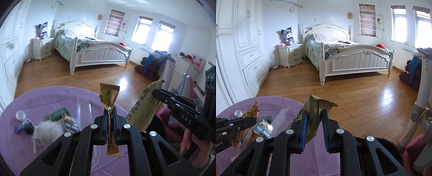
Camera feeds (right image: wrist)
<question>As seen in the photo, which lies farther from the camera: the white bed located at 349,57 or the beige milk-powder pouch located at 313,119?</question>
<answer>white bed</answer>
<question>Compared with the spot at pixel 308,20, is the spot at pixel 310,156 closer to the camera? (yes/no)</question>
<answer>Yes.</answer>
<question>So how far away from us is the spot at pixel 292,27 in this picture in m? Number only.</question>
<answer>2.59</answer>
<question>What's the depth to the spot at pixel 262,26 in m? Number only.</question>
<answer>1.61</answer>
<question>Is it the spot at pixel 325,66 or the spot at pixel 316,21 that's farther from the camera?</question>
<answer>spot at pixel 316,21</answer>
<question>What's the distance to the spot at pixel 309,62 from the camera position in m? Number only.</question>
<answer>2.90</answer>
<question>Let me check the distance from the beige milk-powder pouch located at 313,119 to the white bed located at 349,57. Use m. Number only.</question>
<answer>1.67</answer>
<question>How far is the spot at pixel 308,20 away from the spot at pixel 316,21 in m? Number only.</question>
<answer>0.31</answer>
